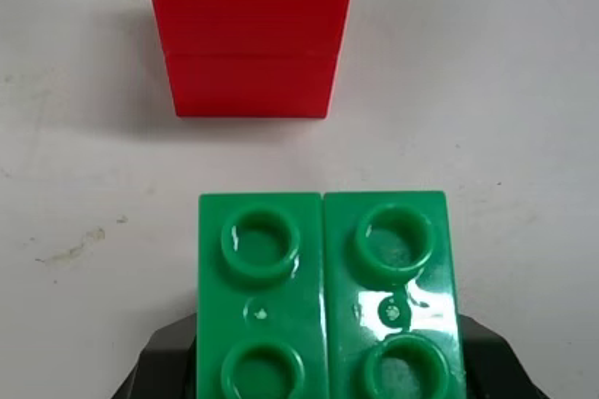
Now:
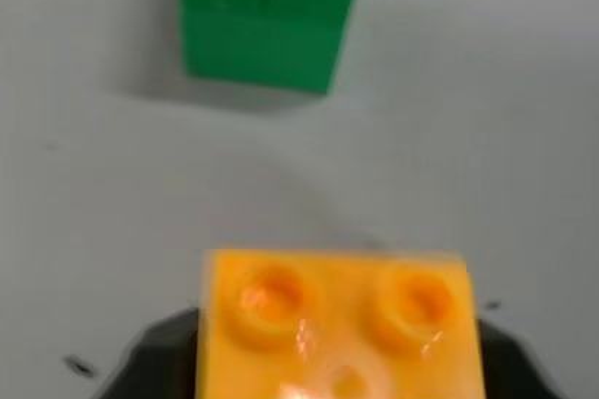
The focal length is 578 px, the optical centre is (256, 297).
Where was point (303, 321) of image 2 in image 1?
moved
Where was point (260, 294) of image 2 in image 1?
moved
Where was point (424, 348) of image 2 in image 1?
moved
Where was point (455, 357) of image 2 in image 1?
moved
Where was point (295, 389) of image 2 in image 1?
moved
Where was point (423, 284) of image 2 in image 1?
moved
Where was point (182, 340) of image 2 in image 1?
on the gripper
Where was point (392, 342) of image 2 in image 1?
moved
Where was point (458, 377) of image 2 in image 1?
moved
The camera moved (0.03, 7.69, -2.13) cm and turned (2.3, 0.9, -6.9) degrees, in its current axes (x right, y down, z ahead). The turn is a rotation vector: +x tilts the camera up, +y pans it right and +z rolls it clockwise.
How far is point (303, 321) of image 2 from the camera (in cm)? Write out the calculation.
Same point in image 1: it moved, so can't triangulate
Depth ≈ 7.6 cm
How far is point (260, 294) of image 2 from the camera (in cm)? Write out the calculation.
Same point in image 1: it moved, so can't triangulate
Depth ≈ 8.0 cm
